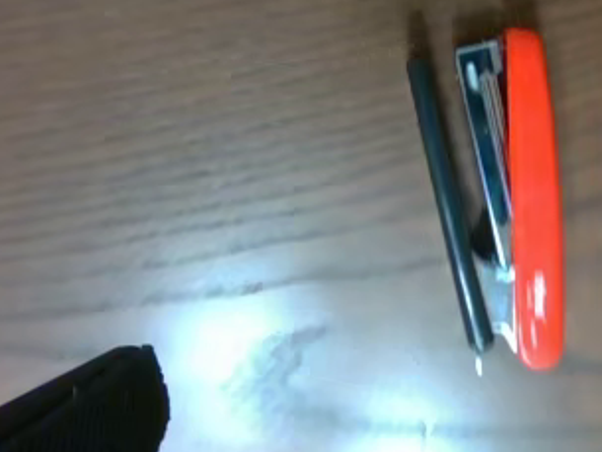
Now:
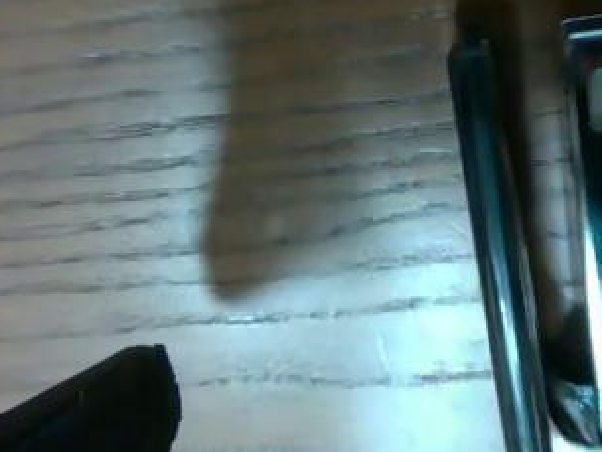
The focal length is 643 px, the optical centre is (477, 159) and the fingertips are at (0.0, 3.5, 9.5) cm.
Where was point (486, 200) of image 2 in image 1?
[427, 134]
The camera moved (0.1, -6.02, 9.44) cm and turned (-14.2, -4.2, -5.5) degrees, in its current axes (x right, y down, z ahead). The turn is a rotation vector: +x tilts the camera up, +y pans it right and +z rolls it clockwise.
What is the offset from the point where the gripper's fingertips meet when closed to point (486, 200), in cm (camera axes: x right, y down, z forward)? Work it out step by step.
In image 1: (427, 134)
Lens distortion: small
Corrected for the turn = (427, 134) rotated by (14.2, 4.2, 5.5) degrees = (484, -33)
Shift in y = -33 - 200 = -233 px
Pixels from centre = -33 - 159 = -192 px
Depth = (focal length × move down - pixels from centre × move ahead) / shift = (643 × (-6.02) - (-192) × 9.44) / (-233) = (-3870.86 - (-1812.48)) / (-233) = -2058.38 / (-233) = 8.8 cm
Right of the camera = (x - centre x) × depth / focal length = (486 - 477) × 8.8 / 643 = 0.1 cm
Down from the camera = (y - centre y) × depth / focal length = (200 - 159) × 8.8 / 643 = 0.6 cm
From the fingertips = (right, down, depth) - fingertips = (0.1, 0.6, 8.8) - (0.0, 3.5, 9.5) = (0.1, -2.9, -0.7) cm
Between the fingers? no
